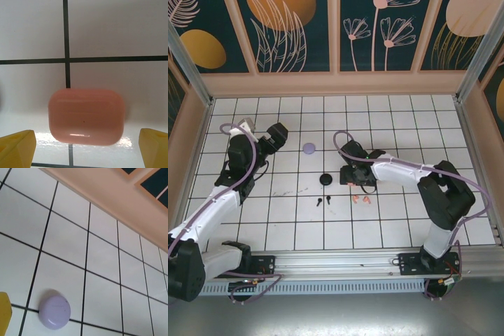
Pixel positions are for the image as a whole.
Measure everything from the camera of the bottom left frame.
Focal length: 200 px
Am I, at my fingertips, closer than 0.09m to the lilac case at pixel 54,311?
No.
